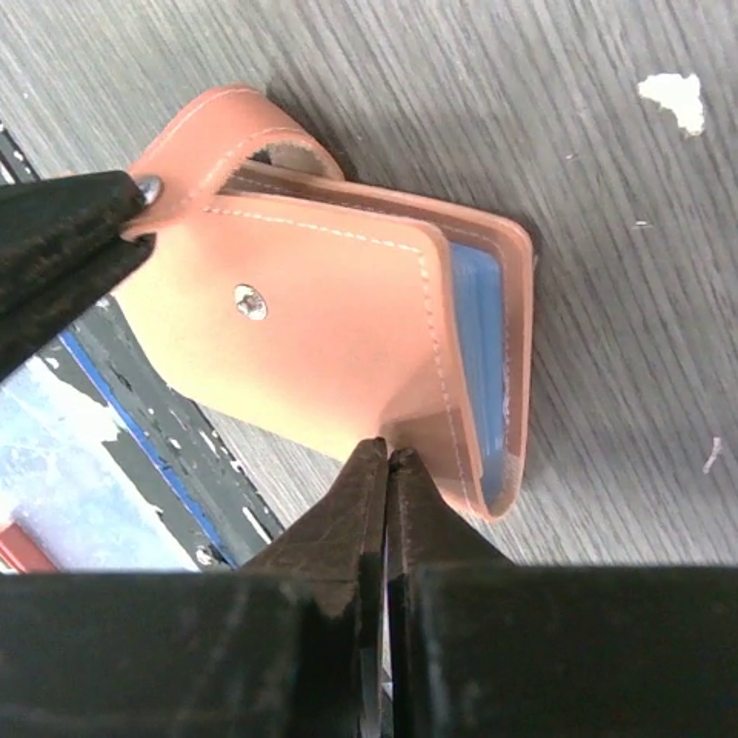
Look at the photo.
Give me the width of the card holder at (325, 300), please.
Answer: It's about 8.0 centimeters across.
